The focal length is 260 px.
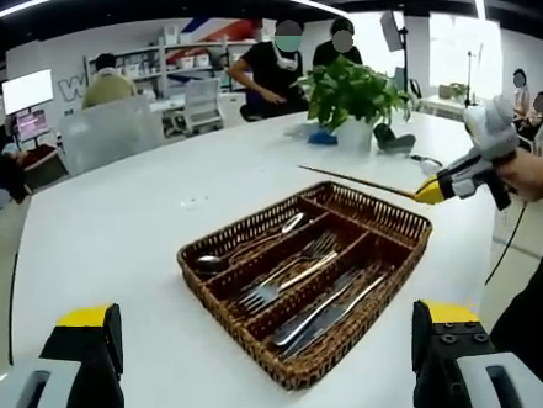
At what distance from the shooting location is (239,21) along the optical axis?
486.6cm

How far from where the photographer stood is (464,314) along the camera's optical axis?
69 mm

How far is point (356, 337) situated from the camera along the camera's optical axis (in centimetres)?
26.0

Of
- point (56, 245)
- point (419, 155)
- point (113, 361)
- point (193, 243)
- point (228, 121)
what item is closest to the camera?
point (113, 361)

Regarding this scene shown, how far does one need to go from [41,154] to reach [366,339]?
2.109 meters

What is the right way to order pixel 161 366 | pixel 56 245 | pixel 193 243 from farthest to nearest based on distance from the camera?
pixel 56 245, pixel 193 243, pixel 161 366

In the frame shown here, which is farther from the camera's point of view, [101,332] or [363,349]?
[363,349]

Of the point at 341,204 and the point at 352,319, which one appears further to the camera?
the point at 341,204

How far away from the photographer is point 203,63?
4.588 m

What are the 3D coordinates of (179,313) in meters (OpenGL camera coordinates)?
(-0.124, -0.151, -0.317)

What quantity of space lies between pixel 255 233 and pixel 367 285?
21.1 cm

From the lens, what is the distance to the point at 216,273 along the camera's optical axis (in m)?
0.373

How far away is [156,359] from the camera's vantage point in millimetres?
248

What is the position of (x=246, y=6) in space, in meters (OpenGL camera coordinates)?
(-0.479, 4.361, -4.545)

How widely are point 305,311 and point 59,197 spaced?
0.828 metres

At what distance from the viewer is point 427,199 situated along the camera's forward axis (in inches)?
12.85

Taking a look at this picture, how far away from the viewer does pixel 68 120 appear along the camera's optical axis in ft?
2.674

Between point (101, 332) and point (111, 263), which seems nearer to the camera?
point (101, 332)

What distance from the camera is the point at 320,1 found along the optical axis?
4270mm

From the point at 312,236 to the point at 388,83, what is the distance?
1.989 feet

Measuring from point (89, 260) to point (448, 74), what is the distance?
581.7 centimetres

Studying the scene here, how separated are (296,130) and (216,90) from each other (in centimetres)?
193.8

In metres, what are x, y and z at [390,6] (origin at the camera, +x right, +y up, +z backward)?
(2.600, 4.084, -3.868)
